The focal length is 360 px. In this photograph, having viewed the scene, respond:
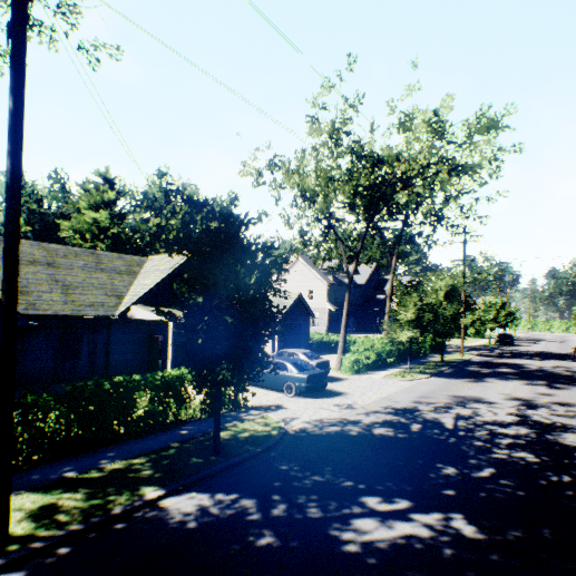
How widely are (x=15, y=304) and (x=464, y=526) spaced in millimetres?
8924

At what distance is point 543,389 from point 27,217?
72226mm

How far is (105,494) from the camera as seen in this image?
7008 mm

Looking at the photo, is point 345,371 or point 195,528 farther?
point 345,371

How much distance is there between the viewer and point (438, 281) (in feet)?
96.9

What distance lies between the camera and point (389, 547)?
5.91 m

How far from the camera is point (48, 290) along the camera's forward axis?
18489 millimetres

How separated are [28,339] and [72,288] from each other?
4054 millimetres

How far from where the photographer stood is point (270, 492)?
757 centimetres

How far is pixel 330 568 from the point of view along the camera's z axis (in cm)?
534

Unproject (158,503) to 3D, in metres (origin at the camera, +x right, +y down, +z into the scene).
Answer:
(-2.65, 4.41, 6.98)

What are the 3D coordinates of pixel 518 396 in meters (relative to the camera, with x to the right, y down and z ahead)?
(11.60, 5.49, 18.17)

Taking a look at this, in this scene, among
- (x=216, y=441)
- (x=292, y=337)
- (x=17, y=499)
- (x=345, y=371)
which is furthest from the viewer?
(x=292, y=337)

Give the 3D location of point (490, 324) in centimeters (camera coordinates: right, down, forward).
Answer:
(2722, 508, 4889)

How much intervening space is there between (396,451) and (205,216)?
76217mm

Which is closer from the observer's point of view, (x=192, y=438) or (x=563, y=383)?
(x=192, y=438)

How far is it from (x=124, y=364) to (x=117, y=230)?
39905 millimetres

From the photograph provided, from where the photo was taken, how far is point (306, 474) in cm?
856

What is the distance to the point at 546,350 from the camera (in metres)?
44.6

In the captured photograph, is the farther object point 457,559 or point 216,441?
point 216,441

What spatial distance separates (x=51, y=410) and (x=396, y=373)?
62.4 ft

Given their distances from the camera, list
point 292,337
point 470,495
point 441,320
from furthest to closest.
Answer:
point 292,337
point 441,320
point 470,495

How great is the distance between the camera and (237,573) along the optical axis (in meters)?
5.15
